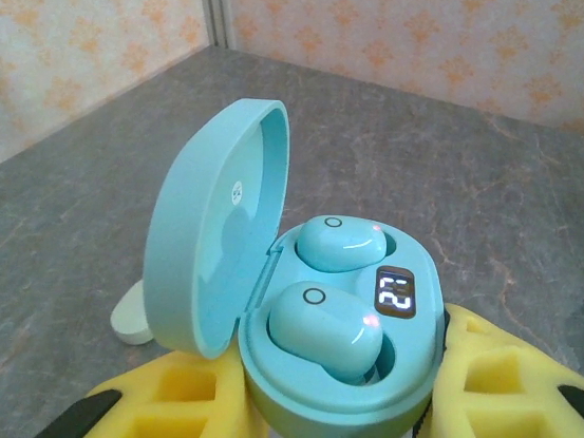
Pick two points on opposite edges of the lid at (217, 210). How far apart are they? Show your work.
Real size ≈ 4.6 cm
Edges: (182, 351), (245, 99)
Size in the image = √((245 − 182)² + (351 − 99)²) = 260 px
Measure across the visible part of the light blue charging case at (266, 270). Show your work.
Real size ≈ 5.6 cm
Edges: (169, 170), (414, 421)
Size in the image = √((414 − 169)² + (421 − 170)²) = 351 px
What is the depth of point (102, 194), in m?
0.49
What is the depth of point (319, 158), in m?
0.56
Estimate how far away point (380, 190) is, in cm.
51.8
